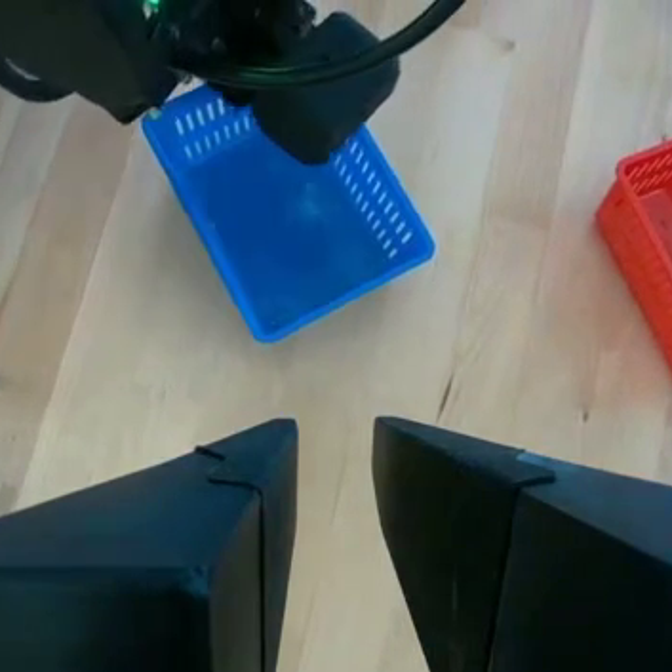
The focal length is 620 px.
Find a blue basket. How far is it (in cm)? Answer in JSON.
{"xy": [313, 231], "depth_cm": 41.6}
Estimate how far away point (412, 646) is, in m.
0.366
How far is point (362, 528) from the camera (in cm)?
37.9
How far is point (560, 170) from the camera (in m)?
0.431
